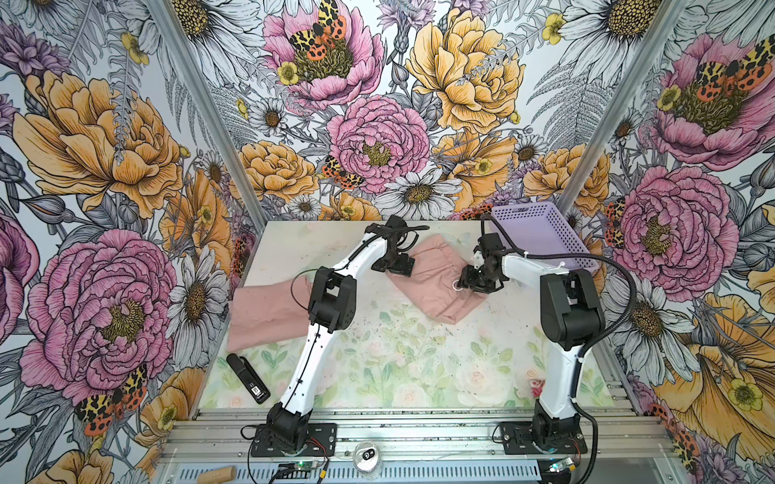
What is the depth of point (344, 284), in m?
0.66
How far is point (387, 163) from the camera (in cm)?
106.8
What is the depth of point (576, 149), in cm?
103.4
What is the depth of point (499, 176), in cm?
111.1
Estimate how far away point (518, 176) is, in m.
1.12
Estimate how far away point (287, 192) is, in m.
1.17
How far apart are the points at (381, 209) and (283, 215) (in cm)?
40.4
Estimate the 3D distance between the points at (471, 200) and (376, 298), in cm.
53.5
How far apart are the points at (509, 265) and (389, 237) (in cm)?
30.8
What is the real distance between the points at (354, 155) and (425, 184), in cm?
27.8
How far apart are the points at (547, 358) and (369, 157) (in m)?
0.80
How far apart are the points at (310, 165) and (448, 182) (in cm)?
50.2
